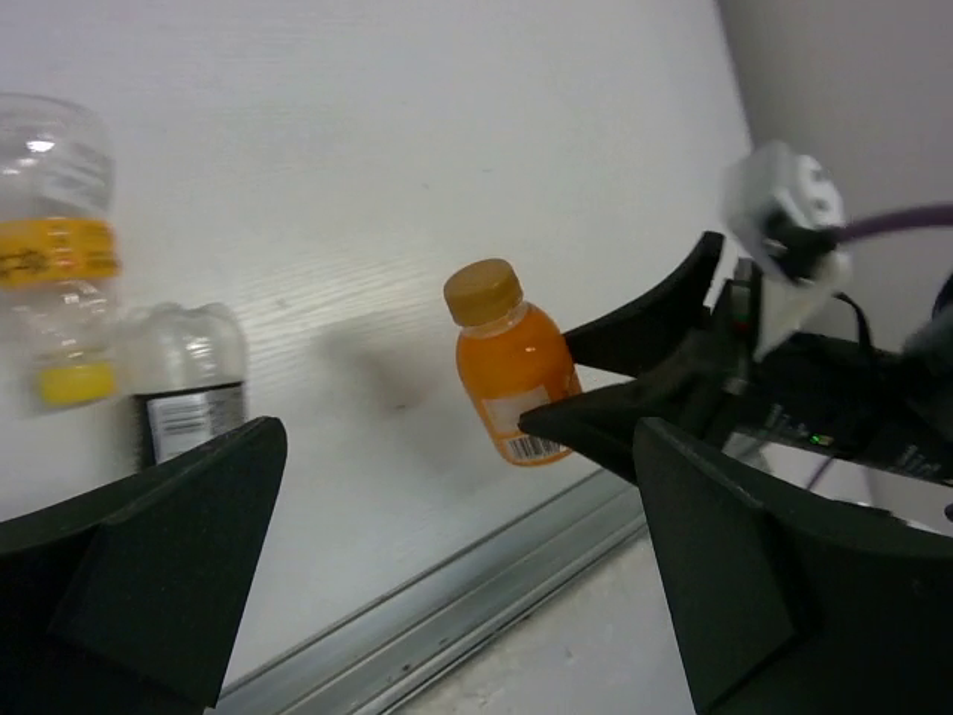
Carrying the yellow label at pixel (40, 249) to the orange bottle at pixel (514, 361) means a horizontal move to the right in the frame.
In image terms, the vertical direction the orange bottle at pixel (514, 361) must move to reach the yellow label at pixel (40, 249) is up.
